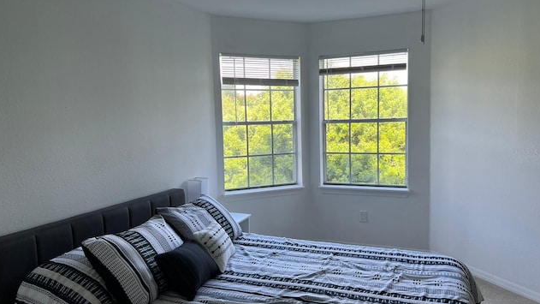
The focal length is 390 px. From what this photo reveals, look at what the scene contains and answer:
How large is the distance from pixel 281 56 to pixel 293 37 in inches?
10.1

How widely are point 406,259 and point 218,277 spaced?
1174 mm

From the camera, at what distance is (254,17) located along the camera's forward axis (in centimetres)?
395

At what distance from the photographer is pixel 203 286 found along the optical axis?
2.20 m

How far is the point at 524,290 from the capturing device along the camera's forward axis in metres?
3.13

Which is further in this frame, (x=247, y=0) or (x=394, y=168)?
(x=394, y=168)

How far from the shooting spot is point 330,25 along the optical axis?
13.7ft

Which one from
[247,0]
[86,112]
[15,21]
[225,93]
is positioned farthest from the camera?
[225,93]

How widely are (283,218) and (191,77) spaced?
1.81 meters

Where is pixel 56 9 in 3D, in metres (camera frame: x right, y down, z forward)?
(-1.25, -0.83, 2.31)

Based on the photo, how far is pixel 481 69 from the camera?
341 cm

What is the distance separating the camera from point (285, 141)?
4316 millimetres

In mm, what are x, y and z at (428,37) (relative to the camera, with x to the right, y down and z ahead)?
(1559, -1129, 3880)

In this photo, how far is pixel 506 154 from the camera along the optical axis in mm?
3226

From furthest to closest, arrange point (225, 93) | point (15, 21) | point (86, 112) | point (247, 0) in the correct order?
point (225, 93)
point (247, 0)
point (86, 112)
point (15, 21)

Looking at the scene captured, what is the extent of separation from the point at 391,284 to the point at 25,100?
220 cm

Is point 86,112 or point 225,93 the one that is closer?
point 86,112

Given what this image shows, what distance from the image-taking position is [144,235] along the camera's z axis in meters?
2.26

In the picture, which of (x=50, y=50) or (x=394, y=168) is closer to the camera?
(x=50, y=50)

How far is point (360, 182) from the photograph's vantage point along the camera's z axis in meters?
4.29

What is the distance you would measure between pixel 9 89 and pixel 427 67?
349cm

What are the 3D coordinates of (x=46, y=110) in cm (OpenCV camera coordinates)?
(-127, -24, 224)

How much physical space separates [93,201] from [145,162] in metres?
0.57
